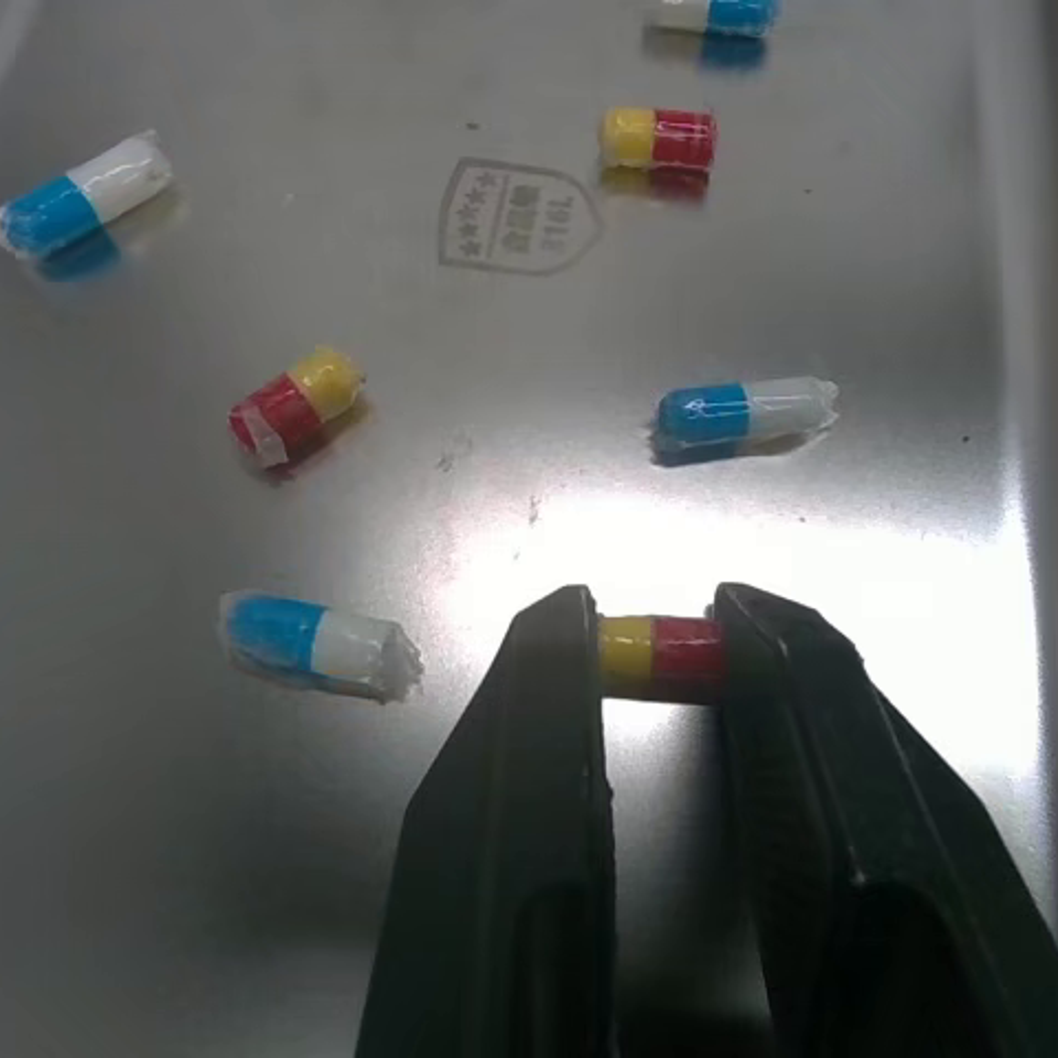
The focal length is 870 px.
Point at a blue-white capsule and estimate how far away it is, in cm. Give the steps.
Location: (117, 181)
Opposite edges: (0, 244), (166, 156)
Size in pixels = √((166 - 0)² + (244 - 156)²) = 188 px
Real size ≈ 2.5 cm
Depth = focal length · real size / size in pixels = 870 · 2.5 / 188 = 11.6 cm
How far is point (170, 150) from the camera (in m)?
0.126
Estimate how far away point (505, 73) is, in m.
0.134
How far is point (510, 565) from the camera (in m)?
0.104
